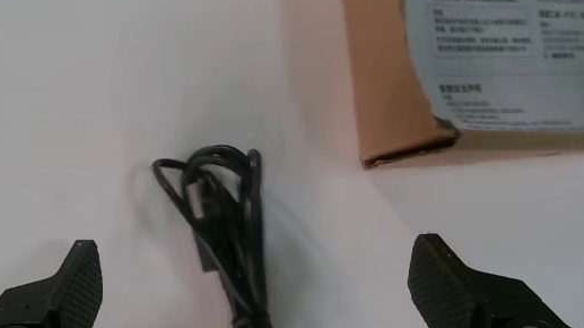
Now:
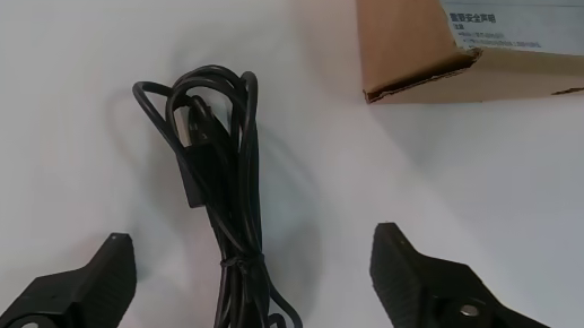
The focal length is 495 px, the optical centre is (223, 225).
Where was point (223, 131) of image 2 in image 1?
[231, 201]
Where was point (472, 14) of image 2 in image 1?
[460, 84]
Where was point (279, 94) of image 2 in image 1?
[282, 163]
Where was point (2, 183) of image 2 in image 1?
[33, 250]
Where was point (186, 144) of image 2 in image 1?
[199, 215]
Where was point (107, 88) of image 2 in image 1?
[122, 165]
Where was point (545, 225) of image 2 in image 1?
[535, 277]
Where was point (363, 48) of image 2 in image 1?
[358, 119]
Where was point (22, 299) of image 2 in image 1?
on the gripper
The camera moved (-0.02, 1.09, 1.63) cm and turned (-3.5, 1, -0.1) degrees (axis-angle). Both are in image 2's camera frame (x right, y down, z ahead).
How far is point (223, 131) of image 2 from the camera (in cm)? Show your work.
Same point in image 1: (231, 201)
Lens distortion: small
Without the rotation = (231, 201) rotated by (3.5, -1, 0.1) degrees = (222, 171)
Parallax in y = 171 - 131 = 40 px
Pixels from centre = 171 - 225 = -54 px
Depth = (focal length × move down - pixels from centre × move ahead) / parallax = (495 × 1.09 - (-54) × 1.63) / 40 = (539.55 - (-88.02)) / 40 = 627.57 / 40 = 15.7 cm
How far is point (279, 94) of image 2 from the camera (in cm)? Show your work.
Same point in image 1: (282, 163)
Lens distortion: small
Without the rotation = (282, 163) rotated by (3.5, -1, 0.1) degrees = (274, 132)
Parallax in y = 132 - 94 = 38 px
Pixels from centre = 132 - 225 = -93 px
Depth = (focal length × move down - pixels from centre × move ahead) / parallax = (495 × 1.09 - (-93) × 1.63) / 38 = (539.55 - (-151.59)) / 38 = 691.14 / 38 = 18.2 cm
